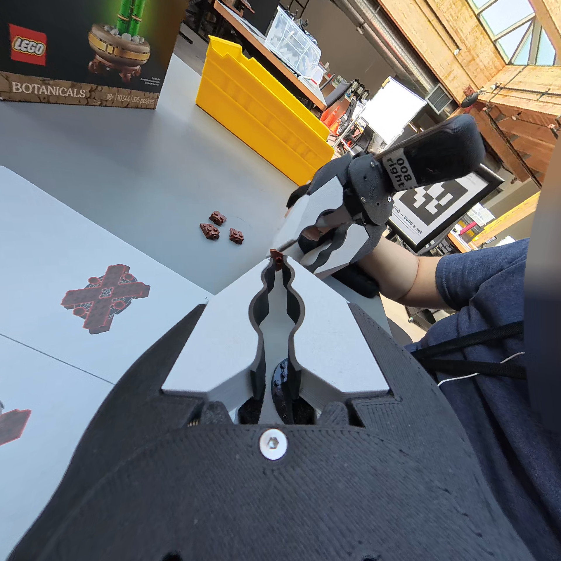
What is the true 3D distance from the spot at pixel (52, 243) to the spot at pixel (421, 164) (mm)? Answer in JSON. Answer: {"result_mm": 295}
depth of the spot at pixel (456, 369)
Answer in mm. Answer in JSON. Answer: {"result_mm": 293}
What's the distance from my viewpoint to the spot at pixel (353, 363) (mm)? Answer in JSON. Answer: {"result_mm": 72}
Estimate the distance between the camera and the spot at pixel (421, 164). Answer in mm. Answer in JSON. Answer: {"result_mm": 208}
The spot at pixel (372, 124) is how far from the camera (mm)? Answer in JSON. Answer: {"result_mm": 3592}
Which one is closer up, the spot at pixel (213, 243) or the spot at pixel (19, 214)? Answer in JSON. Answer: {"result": "spot at pixel (19, 214)"}
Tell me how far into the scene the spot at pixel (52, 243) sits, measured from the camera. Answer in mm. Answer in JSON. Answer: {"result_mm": 161}
